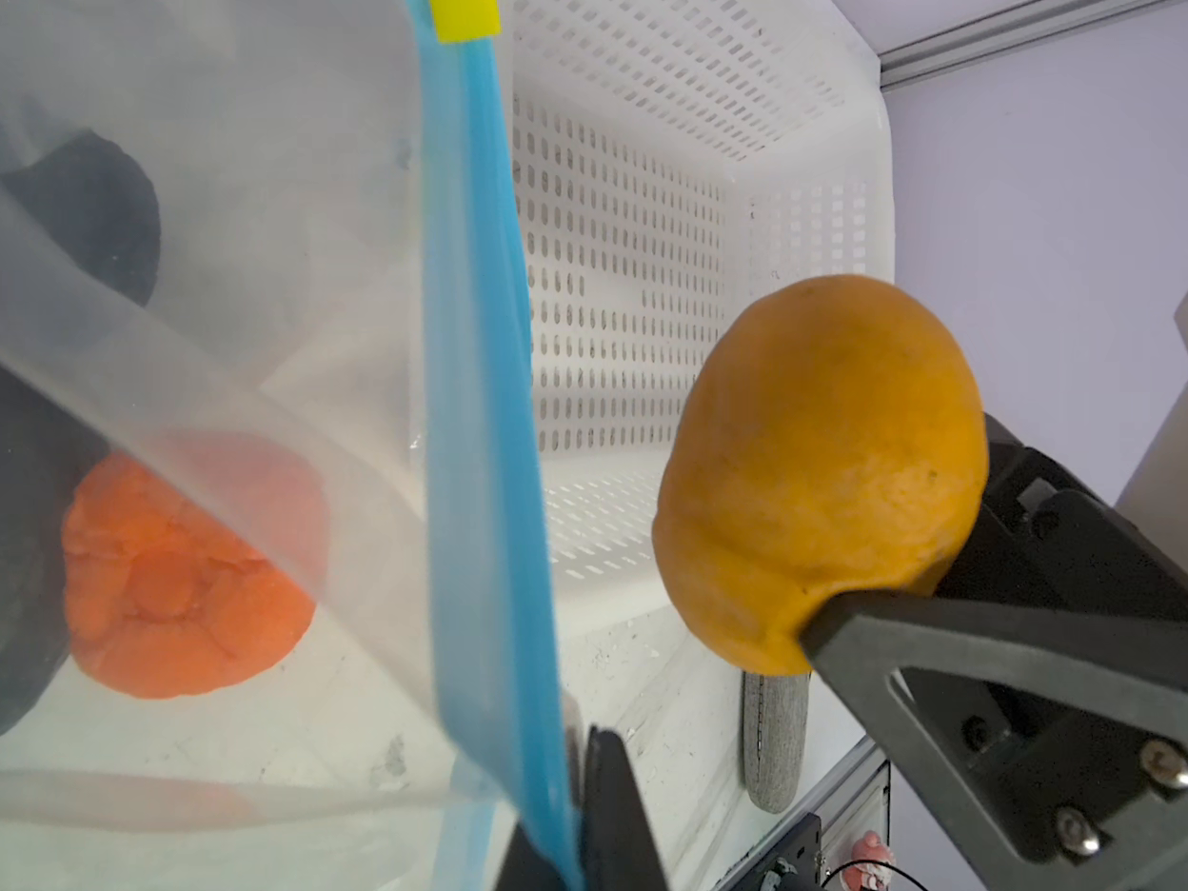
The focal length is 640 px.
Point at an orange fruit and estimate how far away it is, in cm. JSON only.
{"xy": [826, 472], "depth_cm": 11.4}
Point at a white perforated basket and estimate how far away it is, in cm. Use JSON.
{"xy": [700, 119], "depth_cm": 40.9}
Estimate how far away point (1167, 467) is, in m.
0.16
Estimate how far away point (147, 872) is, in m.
0.21
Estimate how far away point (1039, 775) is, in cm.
13.2
